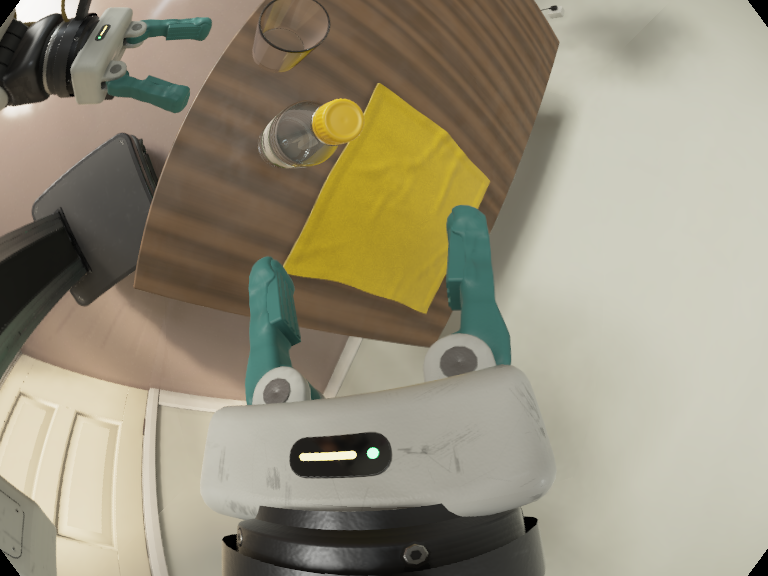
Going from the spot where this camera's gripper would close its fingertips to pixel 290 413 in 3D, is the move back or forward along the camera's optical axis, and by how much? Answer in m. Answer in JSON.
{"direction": "back", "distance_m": 0.072}

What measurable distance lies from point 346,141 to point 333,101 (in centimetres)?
2.9

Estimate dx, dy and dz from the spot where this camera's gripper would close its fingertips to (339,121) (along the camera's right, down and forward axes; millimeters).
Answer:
(-19, -88, 33)

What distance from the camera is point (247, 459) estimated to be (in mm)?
44

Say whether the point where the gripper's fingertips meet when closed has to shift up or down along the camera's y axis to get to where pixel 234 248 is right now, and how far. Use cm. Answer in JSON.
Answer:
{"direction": "up", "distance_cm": 3.7}

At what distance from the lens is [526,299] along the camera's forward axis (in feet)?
2.730

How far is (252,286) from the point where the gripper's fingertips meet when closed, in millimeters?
51

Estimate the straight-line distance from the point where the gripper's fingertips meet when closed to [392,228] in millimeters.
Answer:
355

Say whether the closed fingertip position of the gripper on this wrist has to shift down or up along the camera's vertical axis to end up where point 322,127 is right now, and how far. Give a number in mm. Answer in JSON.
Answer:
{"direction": "up", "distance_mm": 83}

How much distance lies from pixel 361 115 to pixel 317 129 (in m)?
0.030

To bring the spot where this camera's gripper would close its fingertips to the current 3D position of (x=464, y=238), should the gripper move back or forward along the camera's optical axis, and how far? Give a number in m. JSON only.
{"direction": "back", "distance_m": 0.025}

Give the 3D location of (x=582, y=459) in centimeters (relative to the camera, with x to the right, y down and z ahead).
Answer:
(56.4, 48.7, 54.7)

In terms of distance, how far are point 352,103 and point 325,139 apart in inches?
1.18

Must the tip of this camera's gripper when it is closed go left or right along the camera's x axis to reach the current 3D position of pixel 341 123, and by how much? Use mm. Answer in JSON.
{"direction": "left", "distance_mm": 18}

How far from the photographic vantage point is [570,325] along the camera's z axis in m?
0.699

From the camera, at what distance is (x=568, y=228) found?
2.491 feet

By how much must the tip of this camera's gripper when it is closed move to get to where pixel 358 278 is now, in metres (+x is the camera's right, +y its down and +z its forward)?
(-0.034, 0.001, 0.346)

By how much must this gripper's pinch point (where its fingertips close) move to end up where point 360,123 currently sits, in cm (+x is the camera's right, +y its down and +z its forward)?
(-0.7, -9.1, 4.0)

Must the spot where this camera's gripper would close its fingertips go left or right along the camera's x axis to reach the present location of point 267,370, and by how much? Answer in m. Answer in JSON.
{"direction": "left", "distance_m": 0.027}

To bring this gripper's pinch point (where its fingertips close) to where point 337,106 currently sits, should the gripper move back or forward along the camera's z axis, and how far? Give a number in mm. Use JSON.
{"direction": "forward", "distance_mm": 28}
